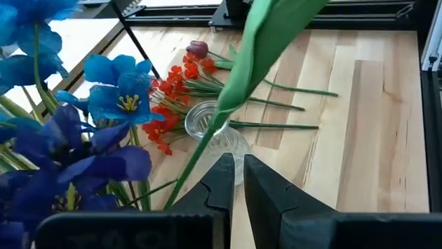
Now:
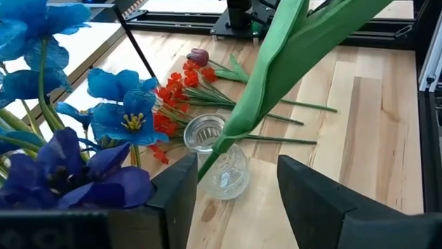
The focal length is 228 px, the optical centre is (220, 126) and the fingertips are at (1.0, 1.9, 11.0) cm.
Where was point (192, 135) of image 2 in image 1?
[193, 122]
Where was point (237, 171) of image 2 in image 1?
[239, 158]
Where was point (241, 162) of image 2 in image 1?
[243, 148]
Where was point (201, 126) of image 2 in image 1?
[202, 114]
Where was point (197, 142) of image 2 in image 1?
[198, 129]
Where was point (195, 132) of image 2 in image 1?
[196, 119]
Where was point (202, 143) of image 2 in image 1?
[203, 131]
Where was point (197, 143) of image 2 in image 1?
[198, 130]
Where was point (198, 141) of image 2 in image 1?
[199, 128]
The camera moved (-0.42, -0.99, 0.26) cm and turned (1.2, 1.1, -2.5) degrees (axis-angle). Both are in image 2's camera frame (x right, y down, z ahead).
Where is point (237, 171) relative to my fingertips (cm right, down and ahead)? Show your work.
Match in image 1: (239, 158)
Lens distortion: small
Corrected for the turn = (239, 158) rotated by (-1.2, -1.1, 2.5) degrees = (233, 164)
Shift in y = 164 - 171 = -7 px, too small to triangulate
Estimated depth ≈ 28.6 cm
Right of the camera = (x - centre x) × depth / focal length = (237 - 220) × 28.6 / 228 = 2.1 cm
Down from the camera = (y - centre y) × depth / focal length = (171 - 126) × 28.6 / 228 = 5.6 cm
Offset = (right, down, depth) - fingertips = (2.1, 5.6, 28.6) - (1.0, 1.9, 11.0) = (1.1, 3.7, 17.6) cm
Between the fingers? no
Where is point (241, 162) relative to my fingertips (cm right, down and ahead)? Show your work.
Match in image 1: (243, 148)
Lens distortion: small
Corrected for the turn = (243, 148) rotated by (-1.2, -1.1, 2.5) degrees = (238, 154)
Shift in y = 154 - 162 = -8 px, too small to triangulate
Estimated depth ≈ 28.8 cm
Right of the camera = (x - centre x) × depth / focal length = (241 - 220) × 28.8 / 228 = 2.7 cm
Down from the camera = (y - centre y) × depth / focal length = (162 - 126) × 28.8 / 228 = 4.5 cm
Offset = (right, down, depth) - fingertips = (2.7, 4.5, 28.8) - (1.0, 1.9, 11.0) = (1.7, 2.6, 17.8) cm
Between the fingers? no
